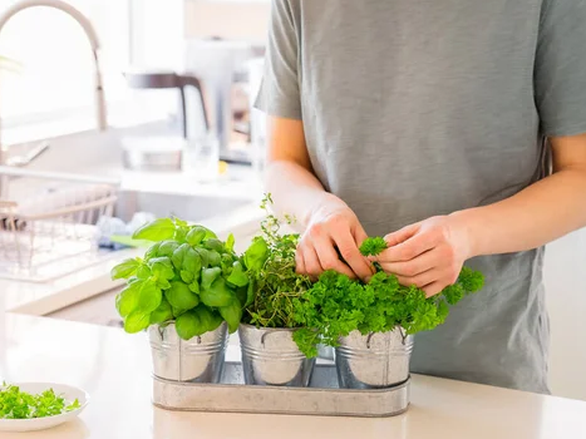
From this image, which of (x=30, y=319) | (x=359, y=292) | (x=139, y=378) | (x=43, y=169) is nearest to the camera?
(x=359, y=292)

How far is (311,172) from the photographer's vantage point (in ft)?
5.17

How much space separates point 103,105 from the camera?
2.23 m

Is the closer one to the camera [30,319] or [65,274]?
[30,319]

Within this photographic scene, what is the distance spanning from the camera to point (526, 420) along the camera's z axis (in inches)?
47.9

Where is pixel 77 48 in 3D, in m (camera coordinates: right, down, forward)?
(-0.67, -0.53, 3.42)

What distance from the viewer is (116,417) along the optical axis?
47.3 inches

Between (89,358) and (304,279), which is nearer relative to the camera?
(304,279)

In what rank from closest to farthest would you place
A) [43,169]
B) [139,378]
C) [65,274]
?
[139,378]
[65,274]
[43,169]

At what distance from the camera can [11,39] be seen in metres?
3.17

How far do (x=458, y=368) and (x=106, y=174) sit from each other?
1.69 meters

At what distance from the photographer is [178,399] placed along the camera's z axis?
1.21 m

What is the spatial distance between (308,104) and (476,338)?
0.39m

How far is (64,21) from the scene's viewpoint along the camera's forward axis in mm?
3352

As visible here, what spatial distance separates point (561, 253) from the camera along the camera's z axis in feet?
10.3

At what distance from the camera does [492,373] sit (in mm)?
1482

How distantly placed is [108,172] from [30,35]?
0.53 metres

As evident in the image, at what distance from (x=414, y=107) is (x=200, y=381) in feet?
1.55

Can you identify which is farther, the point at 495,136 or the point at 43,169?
the point at 43,169

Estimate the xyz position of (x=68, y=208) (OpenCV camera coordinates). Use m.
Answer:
(-0.42, -0.02, 2.06)

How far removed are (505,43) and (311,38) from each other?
0.85ft

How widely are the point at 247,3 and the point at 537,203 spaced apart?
84.7 inches

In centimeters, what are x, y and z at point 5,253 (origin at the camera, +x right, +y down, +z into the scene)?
(-53, 6, 202)
